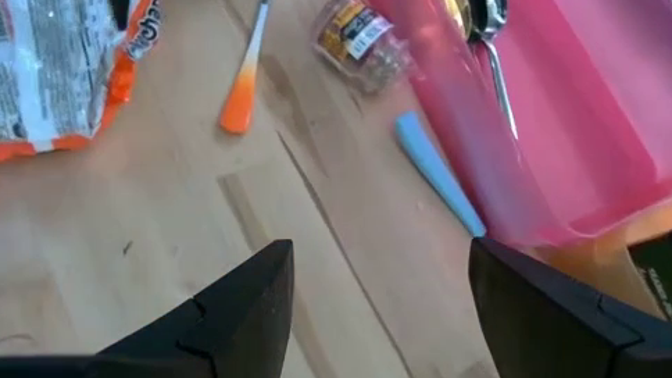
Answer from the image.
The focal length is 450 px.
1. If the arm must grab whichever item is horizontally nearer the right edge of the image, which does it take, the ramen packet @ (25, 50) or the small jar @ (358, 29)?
The small jar
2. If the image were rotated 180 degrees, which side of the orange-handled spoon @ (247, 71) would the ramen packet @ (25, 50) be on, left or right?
Right
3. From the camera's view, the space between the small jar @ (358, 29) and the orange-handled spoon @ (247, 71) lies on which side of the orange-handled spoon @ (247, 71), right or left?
Right
